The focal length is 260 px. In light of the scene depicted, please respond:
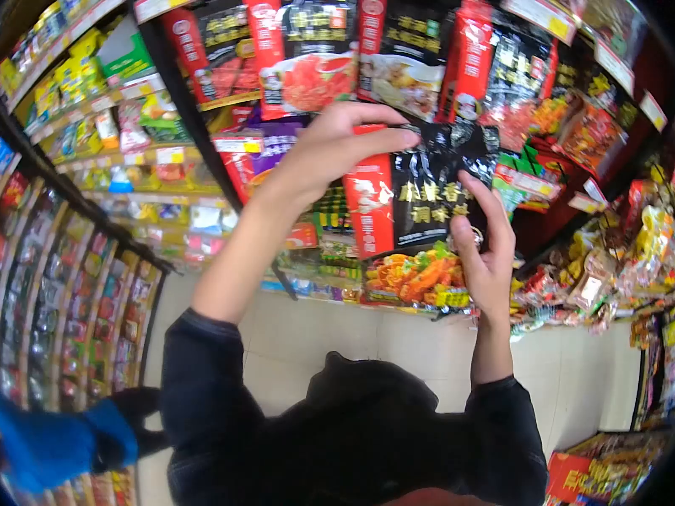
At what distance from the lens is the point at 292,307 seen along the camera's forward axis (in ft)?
5.051

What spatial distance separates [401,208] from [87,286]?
1520 millimetres

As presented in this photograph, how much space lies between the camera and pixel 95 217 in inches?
38.15

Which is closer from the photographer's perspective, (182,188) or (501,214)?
(501,214)

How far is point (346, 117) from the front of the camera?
0.703 ft

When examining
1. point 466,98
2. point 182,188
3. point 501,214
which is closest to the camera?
point 501,214

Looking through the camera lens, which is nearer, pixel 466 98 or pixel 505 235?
pixel 505 235

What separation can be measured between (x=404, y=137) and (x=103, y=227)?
166.4cm

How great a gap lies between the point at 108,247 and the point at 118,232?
0.364ft

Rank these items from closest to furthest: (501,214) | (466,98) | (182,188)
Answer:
(501,214) → (466,98) → (182,188)

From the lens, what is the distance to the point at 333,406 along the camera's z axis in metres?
0.387

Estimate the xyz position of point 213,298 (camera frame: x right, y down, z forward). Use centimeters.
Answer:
(-14.6, 5.5, 28.0)

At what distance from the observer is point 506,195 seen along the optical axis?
50.9 cm

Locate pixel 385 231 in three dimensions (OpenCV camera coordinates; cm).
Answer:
(4.9, -2.2, 26.0)

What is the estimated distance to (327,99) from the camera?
35.3 cm

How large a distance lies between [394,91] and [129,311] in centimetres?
184.6

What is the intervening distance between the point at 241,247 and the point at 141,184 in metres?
0.685

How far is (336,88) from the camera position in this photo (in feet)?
1.111

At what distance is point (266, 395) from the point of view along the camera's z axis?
1022 mm

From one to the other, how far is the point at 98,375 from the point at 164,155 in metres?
1.375

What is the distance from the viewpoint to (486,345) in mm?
306

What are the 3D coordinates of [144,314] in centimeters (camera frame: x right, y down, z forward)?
(-131.4, 43.7, 138.2)

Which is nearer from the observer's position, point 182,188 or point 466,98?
point 466,98
